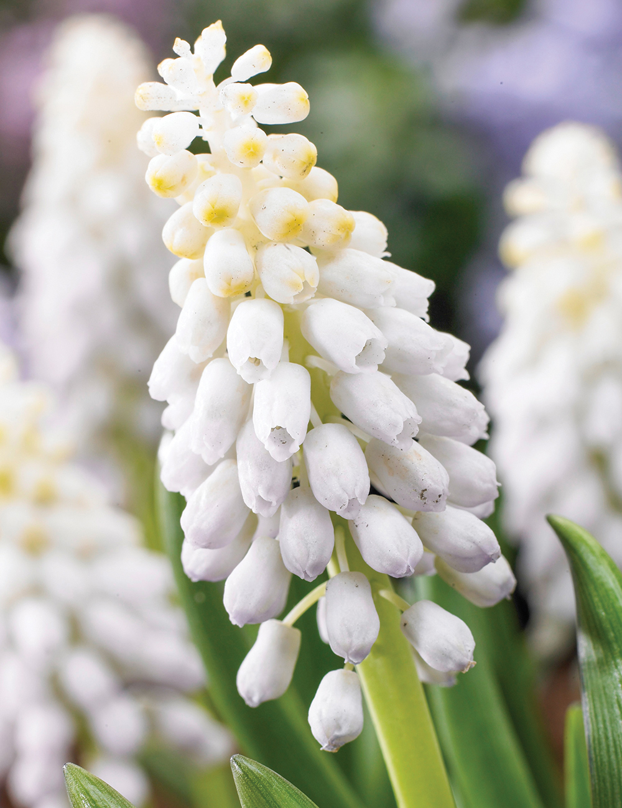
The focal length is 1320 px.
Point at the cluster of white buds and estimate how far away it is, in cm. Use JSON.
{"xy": [295, 373], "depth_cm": 9.1}
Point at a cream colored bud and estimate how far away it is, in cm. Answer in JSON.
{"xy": [228, 263], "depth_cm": 9.0}
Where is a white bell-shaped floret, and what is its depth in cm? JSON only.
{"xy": [218, 409], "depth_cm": 9.1}
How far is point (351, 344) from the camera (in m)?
0.090
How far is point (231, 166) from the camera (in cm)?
9.4
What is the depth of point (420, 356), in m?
0.092
